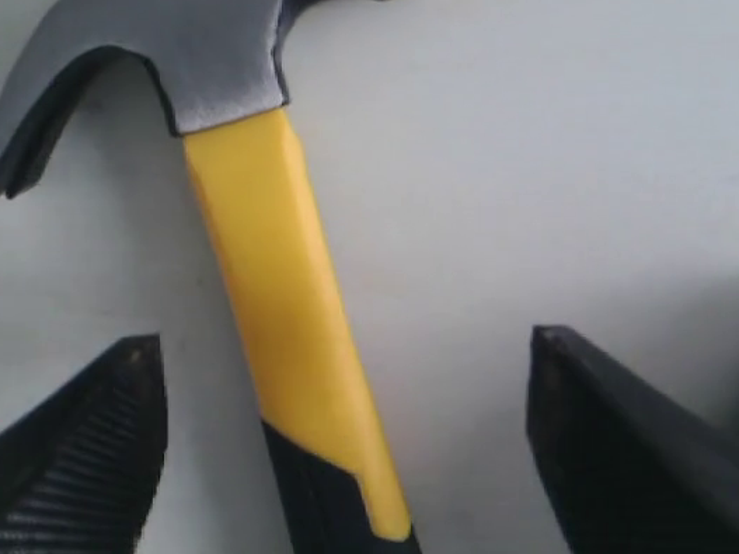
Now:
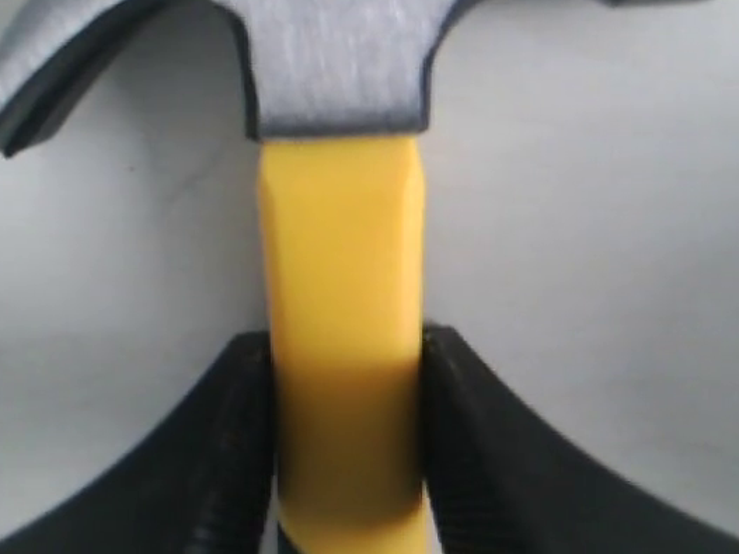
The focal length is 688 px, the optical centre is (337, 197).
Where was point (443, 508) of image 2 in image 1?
on the gripper
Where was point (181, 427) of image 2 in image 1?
on the gripper
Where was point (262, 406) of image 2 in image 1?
on the gripper
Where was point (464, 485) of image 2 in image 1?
on the gripper
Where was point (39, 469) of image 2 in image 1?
out of view
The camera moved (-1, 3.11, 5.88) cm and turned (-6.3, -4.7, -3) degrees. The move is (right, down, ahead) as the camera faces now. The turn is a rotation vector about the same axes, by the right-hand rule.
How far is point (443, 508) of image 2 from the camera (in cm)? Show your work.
In image 1: it moves with the camera, so can't triangulate
Depth ~ 10.1 cm
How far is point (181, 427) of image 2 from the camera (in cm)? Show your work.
In image 1: it moves with the camera, so can't triangulate
Depth ~ 8.6 cm
